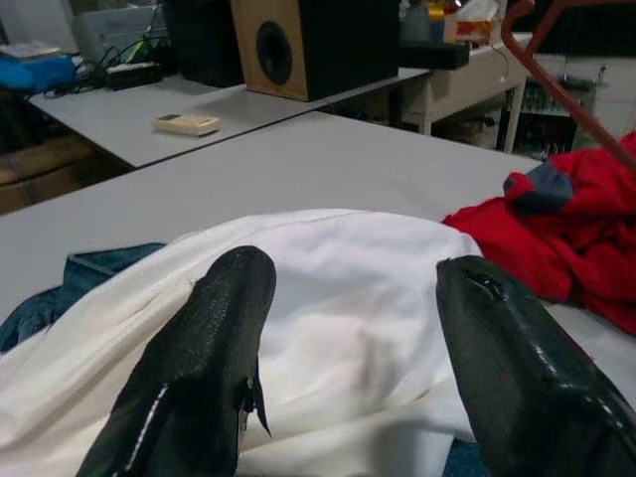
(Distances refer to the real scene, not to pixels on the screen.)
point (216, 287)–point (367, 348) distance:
8.4 centimeters
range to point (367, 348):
14.7 centimeters
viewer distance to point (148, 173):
55.4 centimeters
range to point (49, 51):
106.7 centimeters
